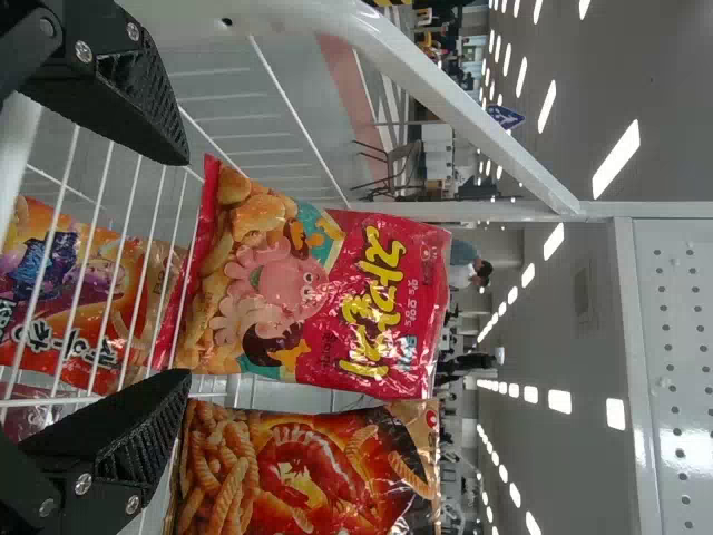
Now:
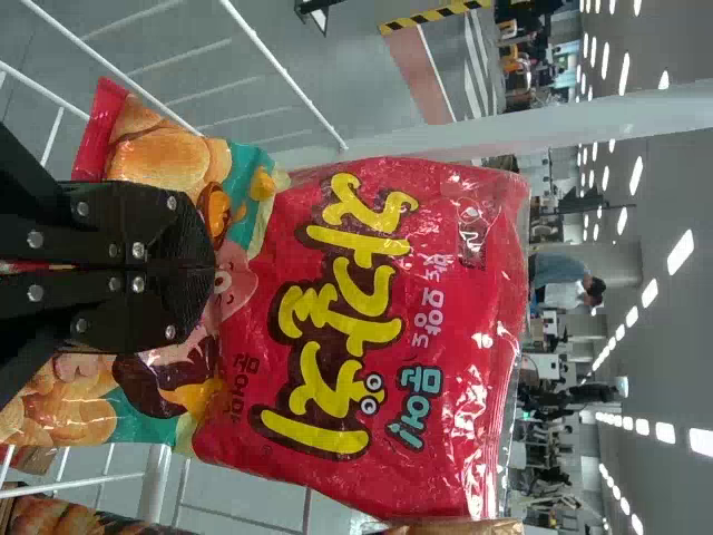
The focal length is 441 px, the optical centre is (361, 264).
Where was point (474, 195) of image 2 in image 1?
[428, 243]
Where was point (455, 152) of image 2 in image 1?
[413, 218]
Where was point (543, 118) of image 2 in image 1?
[460, 207]
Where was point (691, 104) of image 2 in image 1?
[526, 212]
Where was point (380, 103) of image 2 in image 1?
[303, 82]
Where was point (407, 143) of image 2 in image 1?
[387, 210]
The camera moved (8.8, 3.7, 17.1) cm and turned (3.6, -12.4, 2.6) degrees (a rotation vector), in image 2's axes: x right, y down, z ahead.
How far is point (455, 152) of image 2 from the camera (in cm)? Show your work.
Match in image 1: (413, 218)
Lens distortion: small
Corrected for the turn = (413, 218) rotated by (-3.6, 12.4, -2.6) degrees = (512, 240)
Shift in y = 240 - 152 = 88 px
Pixels from centre = 240 - 264 = -24 px
Depth = (focal length · move down - pixels from centre · move ahead) / shift = (441 · 3.7 - (-24) · 17.1) / 88 = (1631.7 - (-410.4)) / 88 = 2042.1 / 88 = 23.2 cm
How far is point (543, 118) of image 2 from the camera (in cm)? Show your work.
Match in image 1: (460, 207)
Lens distortion: small
Corrected for the turn = (460, 207) rotated by (-3.6, 12.4, -2.6) degrees = (564, 225)
Shift in y = 225 - 118 = 107 px
Pixels from centre = 225 - 264 = -39 px
Depth = (focal length · move down - pixels from centre · move ahead) / shift = (441 · 3.7 - (-39) · 17.1) / 107 = (1631.7 - (-666.9)) / 107 = 2298.6 / 107 = 21.5 cm
